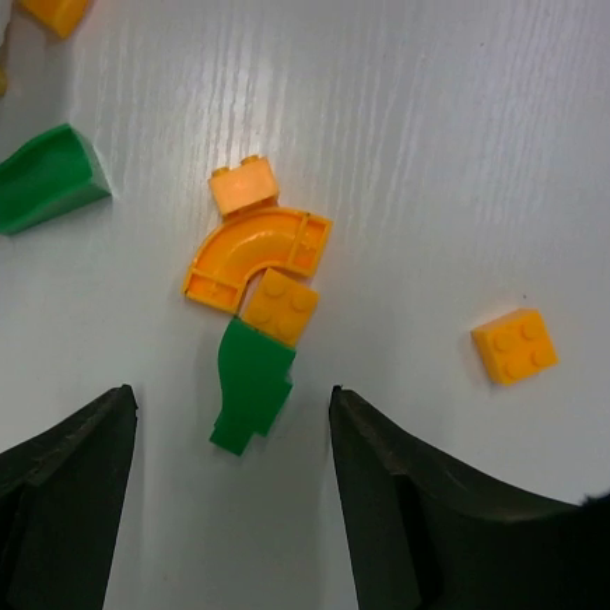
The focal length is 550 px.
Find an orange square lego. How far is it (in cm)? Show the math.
Position in the image: (512, 343)
Opposite edges: (502, 316), (528, 377)
Size in pixels = sqrt((528 - 502)**2 + (377 - 316)**2) = 66 px
Actual size ~ 1.8 cm
Distance = focal length * actual size / size in pixels = 550 * 1.8 / 66 = 15.0 cm
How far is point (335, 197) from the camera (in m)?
0.15
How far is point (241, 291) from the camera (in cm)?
14.6
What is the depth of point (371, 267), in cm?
15.2
